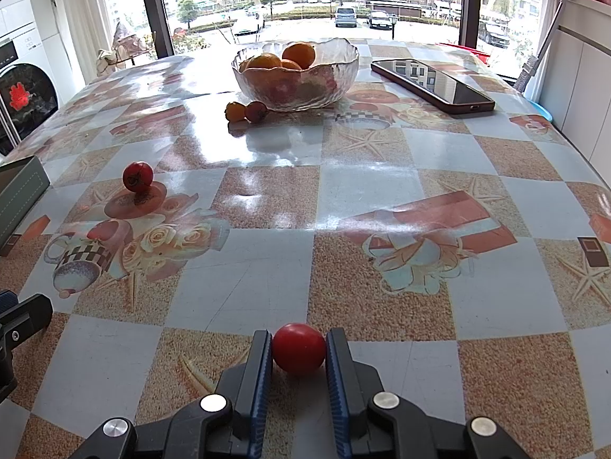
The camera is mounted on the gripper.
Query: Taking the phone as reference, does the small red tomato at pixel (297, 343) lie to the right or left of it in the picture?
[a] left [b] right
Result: a
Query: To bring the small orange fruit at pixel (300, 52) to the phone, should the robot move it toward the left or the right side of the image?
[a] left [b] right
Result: b
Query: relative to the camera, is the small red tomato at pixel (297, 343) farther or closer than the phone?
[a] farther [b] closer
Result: b
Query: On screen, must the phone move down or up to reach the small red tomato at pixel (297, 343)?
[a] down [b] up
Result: a
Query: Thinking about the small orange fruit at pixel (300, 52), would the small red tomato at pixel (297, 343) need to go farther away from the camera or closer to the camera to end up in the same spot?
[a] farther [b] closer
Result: a
